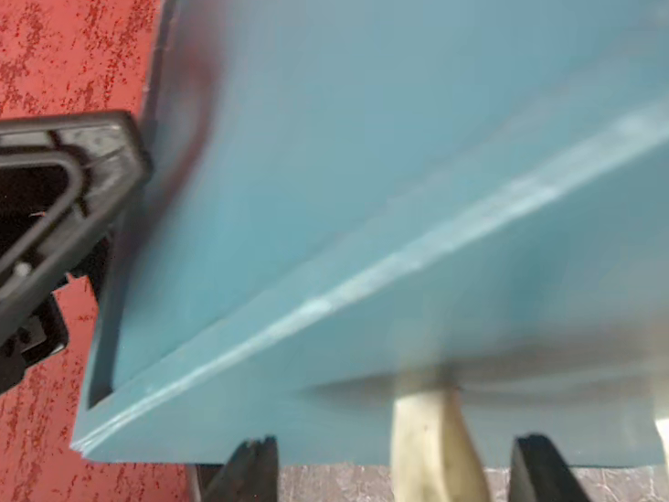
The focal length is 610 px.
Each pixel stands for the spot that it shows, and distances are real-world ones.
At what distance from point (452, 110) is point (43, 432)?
0.681 meters

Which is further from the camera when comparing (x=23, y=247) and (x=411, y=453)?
(x=23, y=247)

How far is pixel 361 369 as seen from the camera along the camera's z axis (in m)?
0.086

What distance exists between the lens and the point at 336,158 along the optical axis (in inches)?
3.30

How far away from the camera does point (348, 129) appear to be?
82mm

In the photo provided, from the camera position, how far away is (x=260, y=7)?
0.135m

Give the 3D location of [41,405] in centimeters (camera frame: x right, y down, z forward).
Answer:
(-27.8, 13.0, 65.4)

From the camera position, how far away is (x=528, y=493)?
85 mm

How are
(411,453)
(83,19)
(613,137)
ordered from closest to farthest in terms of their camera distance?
(613,137) < (411,453) < (83,19)

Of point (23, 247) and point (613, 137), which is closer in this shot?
point (613, 137)

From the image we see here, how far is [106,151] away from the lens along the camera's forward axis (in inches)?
5.60

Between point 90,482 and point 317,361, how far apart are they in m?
0.668

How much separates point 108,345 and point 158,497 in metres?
0.604

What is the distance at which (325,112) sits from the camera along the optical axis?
90 mm

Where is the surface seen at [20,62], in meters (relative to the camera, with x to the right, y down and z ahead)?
(-0.313, -0.180, 0.623)

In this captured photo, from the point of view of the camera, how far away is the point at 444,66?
64 millimetres

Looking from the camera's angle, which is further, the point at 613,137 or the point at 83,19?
the point at 83,19

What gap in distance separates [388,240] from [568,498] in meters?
0.041

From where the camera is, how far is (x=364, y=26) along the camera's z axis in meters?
0.082

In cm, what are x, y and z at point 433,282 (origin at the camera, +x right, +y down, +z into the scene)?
(1.0, 0.3, 6.4)

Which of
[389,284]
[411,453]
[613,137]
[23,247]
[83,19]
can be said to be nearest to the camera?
[613,137]
